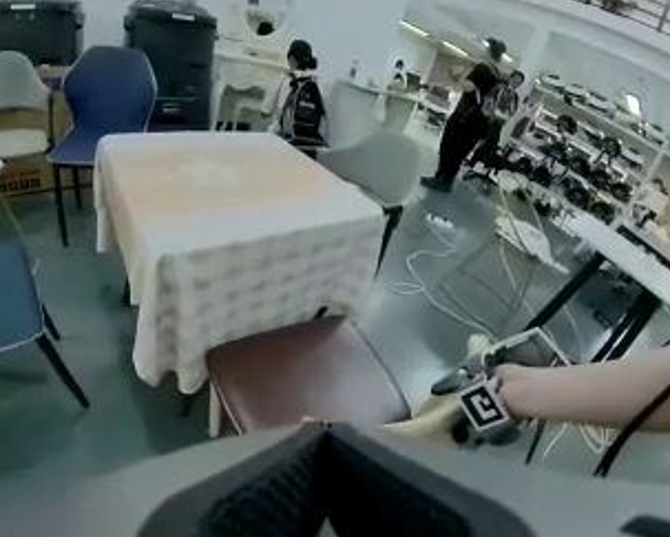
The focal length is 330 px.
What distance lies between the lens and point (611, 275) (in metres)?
2.859

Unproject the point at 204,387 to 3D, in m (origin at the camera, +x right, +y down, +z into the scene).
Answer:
(-0.421, 0.389, 1.007)

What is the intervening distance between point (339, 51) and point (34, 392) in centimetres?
360.5

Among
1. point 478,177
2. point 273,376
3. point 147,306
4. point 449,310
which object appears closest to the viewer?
point 147,306

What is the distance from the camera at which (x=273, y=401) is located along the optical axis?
663 mm

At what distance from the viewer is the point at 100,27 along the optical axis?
1737 millimetres

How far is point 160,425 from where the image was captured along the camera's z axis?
871 mm

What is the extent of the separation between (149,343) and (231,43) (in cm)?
276.7

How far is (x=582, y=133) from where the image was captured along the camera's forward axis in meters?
3.639

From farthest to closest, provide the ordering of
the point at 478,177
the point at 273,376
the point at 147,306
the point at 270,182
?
the point at 478,177 > the point at 270,182 > the point at 273,376 > the point at 147,306

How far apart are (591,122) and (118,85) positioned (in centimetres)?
505.1

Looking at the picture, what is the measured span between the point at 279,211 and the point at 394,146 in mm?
717

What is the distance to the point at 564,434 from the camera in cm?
128.8

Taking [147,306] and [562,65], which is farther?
[562,65]

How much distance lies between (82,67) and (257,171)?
115.4 cm

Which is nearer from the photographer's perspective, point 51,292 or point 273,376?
point 273,376

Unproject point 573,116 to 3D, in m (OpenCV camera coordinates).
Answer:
(3.213, -2.031, 3.709)

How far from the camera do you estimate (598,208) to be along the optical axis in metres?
3.690

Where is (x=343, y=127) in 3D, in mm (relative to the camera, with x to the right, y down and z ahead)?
(97, -1492, 3347)

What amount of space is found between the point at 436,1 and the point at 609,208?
4153 millimetres

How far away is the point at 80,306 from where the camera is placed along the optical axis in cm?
107.6

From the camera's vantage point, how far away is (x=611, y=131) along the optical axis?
3.391 m
